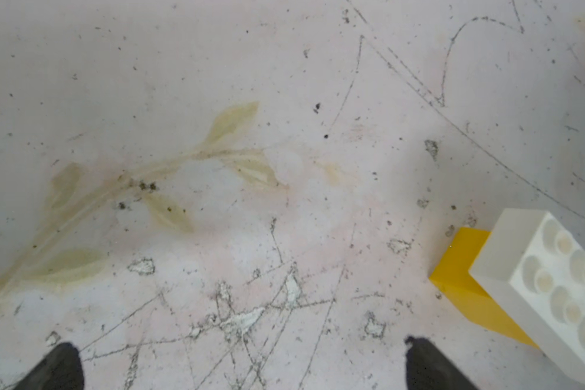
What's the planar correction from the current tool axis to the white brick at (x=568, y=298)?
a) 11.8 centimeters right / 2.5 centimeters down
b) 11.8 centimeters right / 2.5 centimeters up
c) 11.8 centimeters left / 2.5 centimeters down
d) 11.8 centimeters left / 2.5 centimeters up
a

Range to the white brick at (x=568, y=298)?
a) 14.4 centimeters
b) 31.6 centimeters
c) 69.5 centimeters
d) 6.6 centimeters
a

